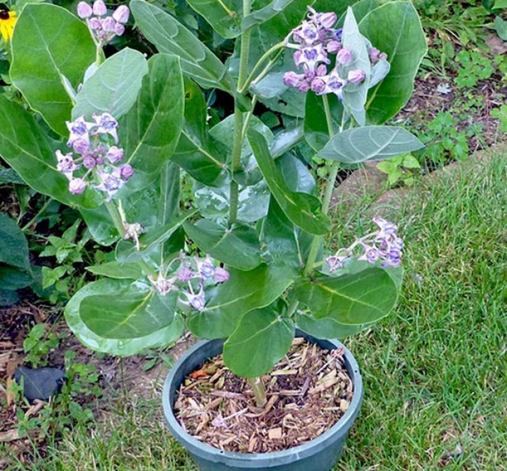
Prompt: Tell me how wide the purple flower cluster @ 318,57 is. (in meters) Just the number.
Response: 0.11

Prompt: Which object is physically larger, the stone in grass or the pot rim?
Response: pot rim

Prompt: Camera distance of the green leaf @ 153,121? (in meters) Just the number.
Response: 1.43

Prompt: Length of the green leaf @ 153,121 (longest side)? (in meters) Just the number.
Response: 0.17

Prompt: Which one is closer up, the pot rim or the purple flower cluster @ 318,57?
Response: purple flower cluster

